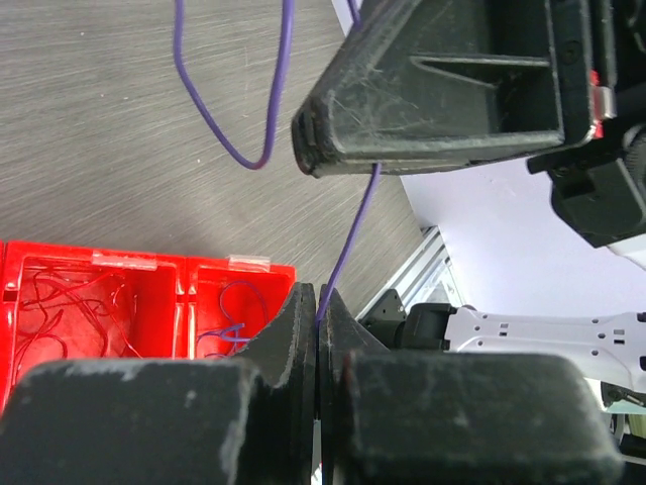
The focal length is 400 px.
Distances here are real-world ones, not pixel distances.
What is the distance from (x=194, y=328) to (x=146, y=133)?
208 mm

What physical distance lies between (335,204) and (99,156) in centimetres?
31.9

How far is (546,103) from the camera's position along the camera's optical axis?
0.116 metres

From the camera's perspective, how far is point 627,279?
63.8cm

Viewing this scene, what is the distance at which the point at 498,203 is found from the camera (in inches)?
27.69

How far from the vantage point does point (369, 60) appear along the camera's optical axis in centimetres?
8.4

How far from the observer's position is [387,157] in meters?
0.090

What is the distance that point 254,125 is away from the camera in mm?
498

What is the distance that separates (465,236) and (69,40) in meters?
0.685

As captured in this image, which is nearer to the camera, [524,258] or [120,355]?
[120,355]

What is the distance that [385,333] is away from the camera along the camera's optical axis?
555 mm

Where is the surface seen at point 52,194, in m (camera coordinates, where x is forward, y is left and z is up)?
(0.331, 0.229, 0.042)

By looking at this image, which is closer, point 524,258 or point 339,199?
point 339,199

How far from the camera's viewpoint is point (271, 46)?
21.07 inches

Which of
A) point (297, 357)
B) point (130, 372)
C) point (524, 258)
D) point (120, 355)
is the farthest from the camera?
point (524, 258)

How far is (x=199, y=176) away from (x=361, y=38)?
37.8 cm

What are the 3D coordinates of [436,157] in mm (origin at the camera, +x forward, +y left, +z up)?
(102, -29, 23)

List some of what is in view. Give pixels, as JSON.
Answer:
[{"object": "purple cable", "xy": [351, 237]}]
